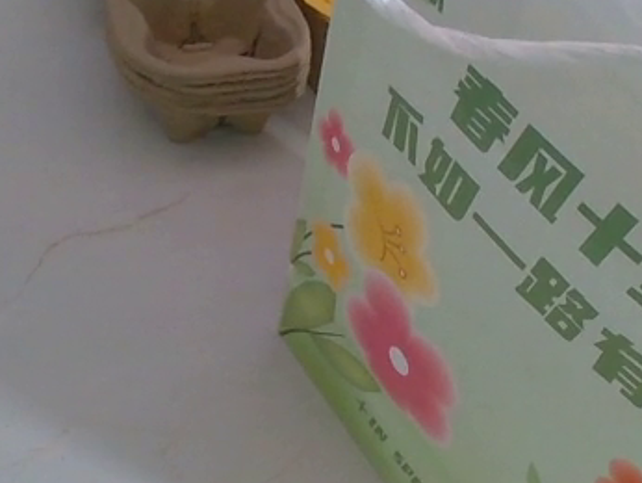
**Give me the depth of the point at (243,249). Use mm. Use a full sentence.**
Seen from the camera, the point at (243,249) lies at a depth of 412 mm.

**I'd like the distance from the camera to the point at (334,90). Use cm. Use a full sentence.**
The point at (334,90) has a depth from the camera of 24 cm.

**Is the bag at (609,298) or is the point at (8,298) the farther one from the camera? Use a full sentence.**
In terms of distance to the camera, between the bag at (609,298) and the point at (8,298) the larger belongs to the point at (8,298).

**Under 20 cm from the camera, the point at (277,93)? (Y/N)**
N.

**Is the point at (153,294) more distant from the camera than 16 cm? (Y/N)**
Y.

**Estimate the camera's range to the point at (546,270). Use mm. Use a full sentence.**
In this image, the depth of the point at (546,270) is roughly 181 mm.

